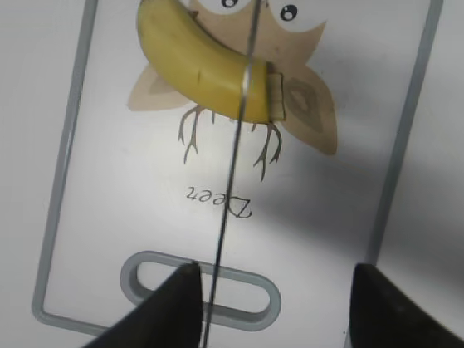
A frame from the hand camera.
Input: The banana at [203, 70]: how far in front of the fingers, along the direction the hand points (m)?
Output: Approximately 0.136 m.
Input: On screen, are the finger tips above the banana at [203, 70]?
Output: No.
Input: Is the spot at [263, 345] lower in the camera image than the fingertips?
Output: Yes.
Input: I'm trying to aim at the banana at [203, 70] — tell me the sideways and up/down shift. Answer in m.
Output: Left by 0.039 m and up by 0.054 m.
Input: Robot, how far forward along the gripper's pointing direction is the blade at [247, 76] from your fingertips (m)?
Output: Approximately 0.135 m.
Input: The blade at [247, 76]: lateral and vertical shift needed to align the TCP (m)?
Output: Left by 0.014 m and up by 0.050 m.
